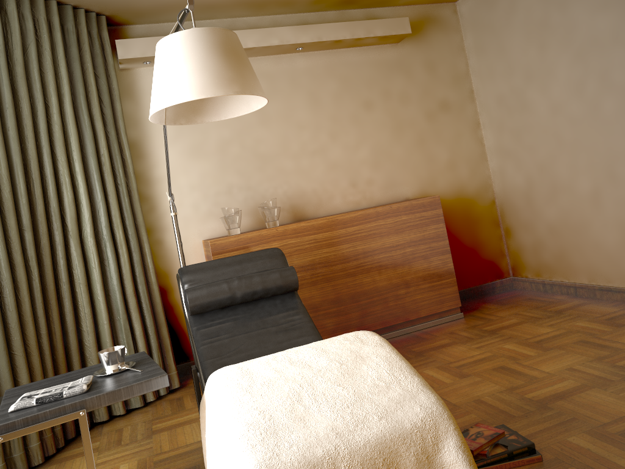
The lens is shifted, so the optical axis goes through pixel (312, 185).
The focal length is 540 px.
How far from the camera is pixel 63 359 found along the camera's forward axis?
2.87 metres

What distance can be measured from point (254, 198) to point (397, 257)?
3.64 ft

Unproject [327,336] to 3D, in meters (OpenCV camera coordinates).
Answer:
(0.10, 0.99, 3.55)

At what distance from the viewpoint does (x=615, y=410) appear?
2066 mm

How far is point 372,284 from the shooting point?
12.1 feet

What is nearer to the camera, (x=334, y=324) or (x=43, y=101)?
(x=43, y=101)

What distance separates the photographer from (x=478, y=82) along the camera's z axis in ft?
14.8

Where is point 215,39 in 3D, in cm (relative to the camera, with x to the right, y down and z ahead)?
(-35, -52, 191)

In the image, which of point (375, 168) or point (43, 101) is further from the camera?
point (375, 168)

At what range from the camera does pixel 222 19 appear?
13.1ft

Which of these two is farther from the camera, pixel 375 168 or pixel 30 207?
pixel 375 168

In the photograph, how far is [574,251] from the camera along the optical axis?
3.82m

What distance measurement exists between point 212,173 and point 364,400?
8.47 feet

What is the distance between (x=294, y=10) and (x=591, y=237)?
2.67m

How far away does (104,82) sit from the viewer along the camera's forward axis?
3.43m

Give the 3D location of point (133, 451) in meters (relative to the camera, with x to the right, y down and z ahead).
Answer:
(-0.85, 1.26, 2.56)

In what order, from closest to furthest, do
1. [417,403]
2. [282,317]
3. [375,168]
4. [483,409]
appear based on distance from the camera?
[417,403]
[483,409]
[282,317]
[375,168]

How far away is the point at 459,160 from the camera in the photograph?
448 cm

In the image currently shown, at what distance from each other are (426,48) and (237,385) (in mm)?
3547

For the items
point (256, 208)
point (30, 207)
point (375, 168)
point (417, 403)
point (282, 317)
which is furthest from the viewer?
point (375, 168)

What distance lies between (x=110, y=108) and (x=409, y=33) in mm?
2289

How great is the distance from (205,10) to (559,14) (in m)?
2.41

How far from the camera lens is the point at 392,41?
170 inches
